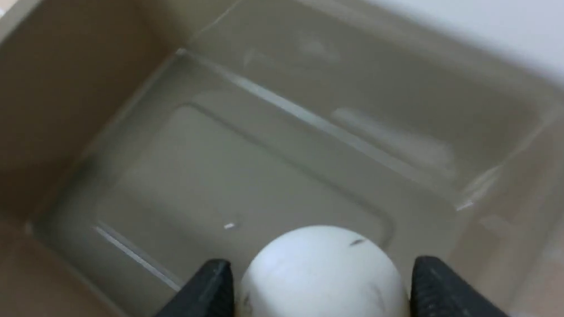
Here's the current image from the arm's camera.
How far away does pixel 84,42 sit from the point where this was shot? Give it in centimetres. 32.3 cm
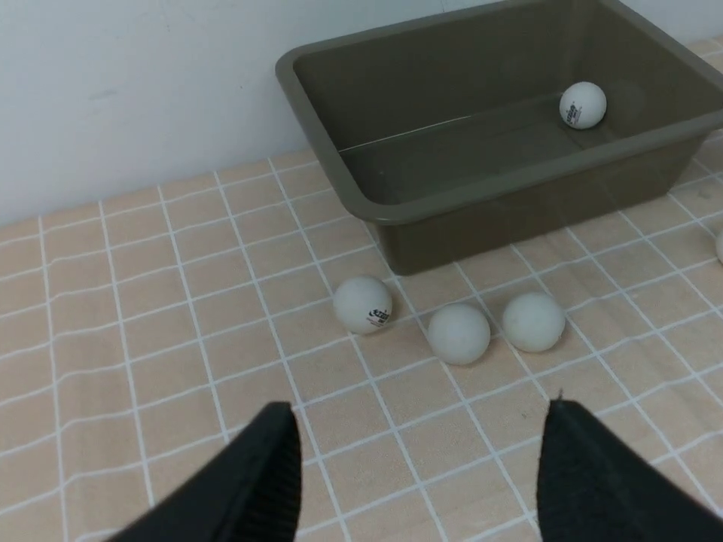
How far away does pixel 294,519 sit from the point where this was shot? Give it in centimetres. 11.2 cm
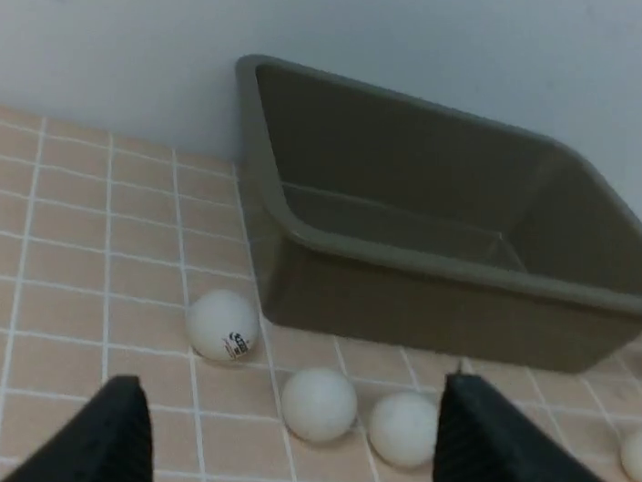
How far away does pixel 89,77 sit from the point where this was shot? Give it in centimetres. 58.7 cm
